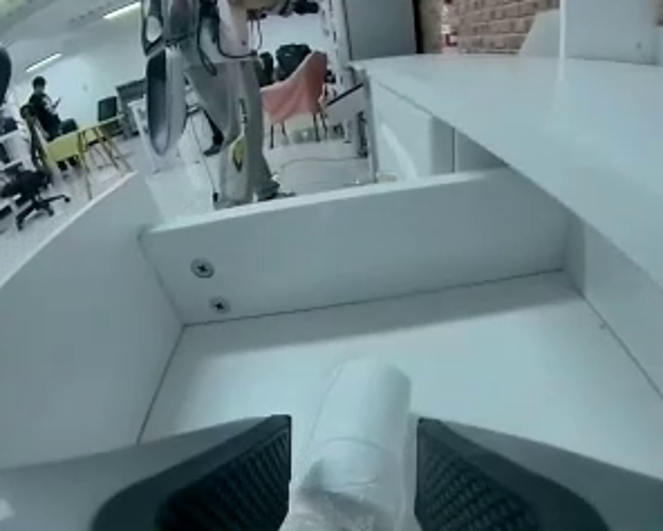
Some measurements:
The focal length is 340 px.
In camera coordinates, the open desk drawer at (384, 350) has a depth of 19.2 centimeters.
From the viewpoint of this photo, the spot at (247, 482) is 7.7 centimeters away.
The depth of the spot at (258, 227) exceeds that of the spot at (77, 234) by 4.6 centimeters.
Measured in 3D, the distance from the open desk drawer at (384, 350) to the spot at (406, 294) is 4.8 centimeters.
